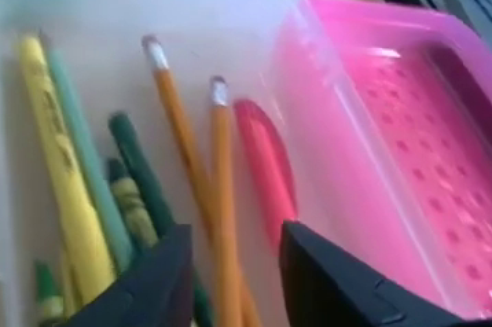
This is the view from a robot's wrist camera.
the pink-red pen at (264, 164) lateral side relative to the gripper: right
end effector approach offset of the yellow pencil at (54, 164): 4.4 centimeters
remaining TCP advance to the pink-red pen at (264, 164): 6.8 centimeters
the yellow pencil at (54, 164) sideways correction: left by 5.7 centimeters
